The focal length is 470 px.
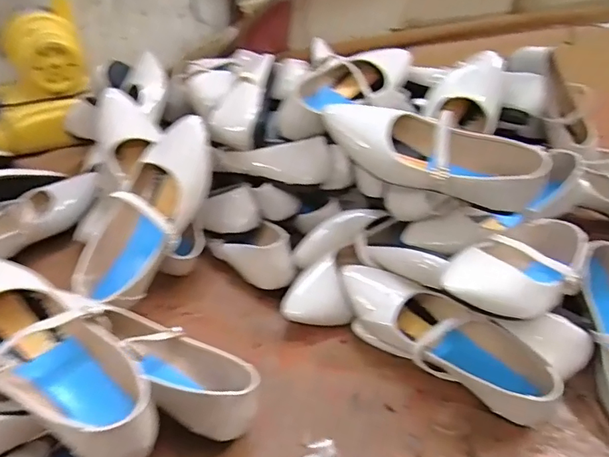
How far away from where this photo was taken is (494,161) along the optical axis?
0.541 metres

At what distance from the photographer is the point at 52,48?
31.70 inches

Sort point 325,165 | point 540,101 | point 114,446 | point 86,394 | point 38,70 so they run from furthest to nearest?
point 38,70 → point 540,101 → point 325,165 → point 86,394 → point 114,446

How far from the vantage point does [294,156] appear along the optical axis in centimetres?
63.7

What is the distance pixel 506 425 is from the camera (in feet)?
1.674

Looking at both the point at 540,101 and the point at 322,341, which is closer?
the point at 322,341

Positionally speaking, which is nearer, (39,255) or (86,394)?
(86,394)

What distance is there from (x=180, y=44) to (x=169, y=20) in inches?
2.07

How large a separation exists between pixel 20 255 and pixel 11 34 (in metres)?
0.443

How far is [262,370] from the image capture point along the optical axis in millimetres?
530

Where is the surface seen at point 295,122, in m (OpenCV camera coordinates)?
(-0.011, -0.138, 0.612)

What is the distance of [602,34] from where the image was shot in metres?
1.889

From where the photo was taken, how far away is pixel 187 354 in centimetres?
50.4

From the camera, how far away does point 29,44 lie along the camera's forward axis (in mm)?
806

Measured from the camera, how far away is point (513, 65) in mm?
755

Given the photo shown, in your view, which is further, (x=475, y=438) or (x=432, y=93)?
(x=432, y=93)

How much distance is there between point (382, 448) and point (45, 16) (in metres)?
0.885

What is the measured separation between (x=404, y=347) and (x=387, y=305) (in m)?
0.051

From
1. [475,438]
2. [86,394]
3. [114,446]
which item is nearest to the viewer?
[114,446]

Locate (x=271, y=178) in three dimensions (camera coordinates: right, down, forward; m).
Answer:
(-0.044, -0.068, 0.637)

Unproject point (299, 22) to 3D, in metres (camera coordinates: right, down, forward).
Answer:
(-0.011, -0.510, 1.159)

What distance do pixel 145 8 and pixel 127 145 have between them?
0.487 m

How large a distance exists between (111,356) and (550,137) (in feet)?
2.494
